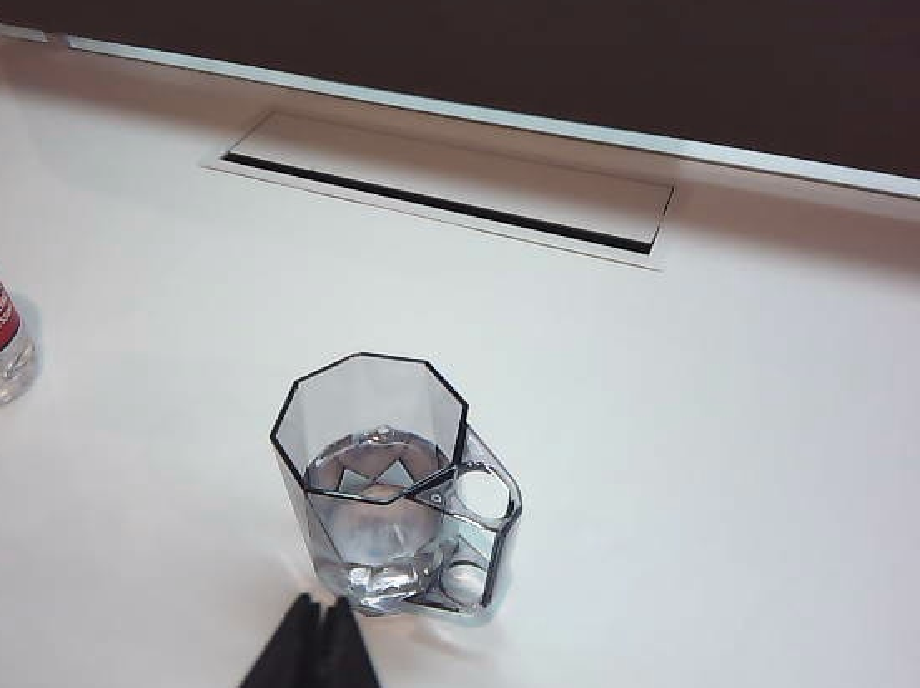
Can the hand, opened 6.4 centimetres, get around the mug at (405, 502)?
No.

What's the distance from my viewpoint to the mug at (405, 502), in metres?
Approx. 0.287 metres.

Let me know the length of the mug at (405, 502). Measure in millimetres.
Approx. 124 millimetres.

